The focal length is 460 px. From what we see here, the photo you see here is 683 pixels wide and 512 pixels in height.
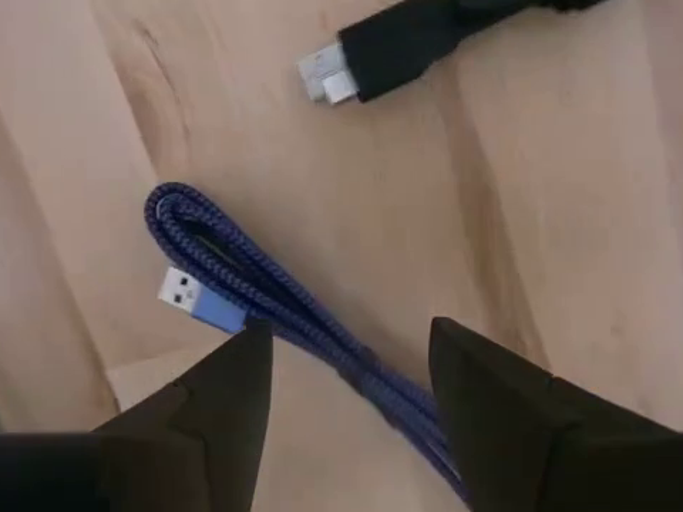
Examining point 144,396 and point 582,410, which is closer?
point 582,410

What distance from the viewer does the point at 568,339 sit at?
0.466 feet

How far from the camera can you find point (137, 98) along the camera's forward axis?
5.30 inches

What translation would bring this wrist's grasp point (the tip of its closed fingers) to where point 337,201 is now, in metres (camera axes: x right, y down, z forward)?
(-0.004, -0.035, 0.028)

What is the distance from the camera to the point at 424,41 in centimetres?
11.9

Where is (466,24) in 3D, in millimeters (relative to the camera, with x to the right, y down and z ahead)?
(31, -59, 119)

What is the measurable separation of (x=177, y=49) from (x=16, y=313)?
0.357 ft

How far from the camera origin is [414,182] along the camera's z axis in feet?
0.441

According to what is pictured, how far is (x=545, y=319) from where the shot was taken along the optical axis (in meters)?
0.141

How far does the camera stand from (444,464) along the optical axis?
153 mm

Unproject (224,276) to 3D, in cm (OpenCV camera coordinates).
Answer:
(-3.5, 0.6, 13.6)

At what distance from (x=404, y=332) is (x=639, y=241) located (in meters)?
0.070

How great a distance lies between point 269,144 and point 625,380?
5.04 inches

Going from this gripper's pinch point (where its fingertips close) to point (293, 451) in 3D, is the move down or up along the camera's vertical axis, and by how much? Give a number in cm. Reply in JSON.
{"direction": "down", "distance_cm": 4.9}

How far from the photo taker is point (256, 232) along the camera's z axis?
14.2 centimetres

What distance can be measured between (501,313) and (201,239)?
0.304ft

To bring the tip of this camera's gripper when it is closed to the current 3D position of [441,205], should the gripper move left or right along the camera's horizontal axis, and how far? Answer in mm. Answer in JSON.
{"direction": "right", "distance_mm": 25}

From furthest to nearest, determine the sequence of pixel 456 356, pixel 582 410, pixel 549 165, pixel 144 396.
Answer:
pixel 144 396, pixel 549 165, pixel 456 356, pixel 582 410

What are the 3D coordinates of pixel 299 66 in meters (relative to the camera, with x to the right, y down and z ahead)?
(-0.012, -0.053, 0.129)

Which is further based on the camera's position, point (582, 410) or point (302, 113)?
point (302, 113)

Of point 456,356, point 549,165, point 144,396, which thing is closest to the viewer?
point 456,356

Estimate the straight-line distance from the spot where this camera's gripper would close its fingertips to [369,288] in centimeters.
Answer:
3.5

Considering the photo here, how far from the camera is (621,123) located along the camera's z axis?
4.99 inches

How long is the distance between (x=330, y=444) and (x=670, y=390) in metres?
0.106

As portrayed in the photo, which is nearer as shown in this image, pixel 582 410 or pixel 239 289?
pixel 582 410

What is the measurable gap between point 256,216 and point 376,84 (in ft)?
0.169

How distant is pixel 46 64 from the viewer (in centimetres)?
13.4
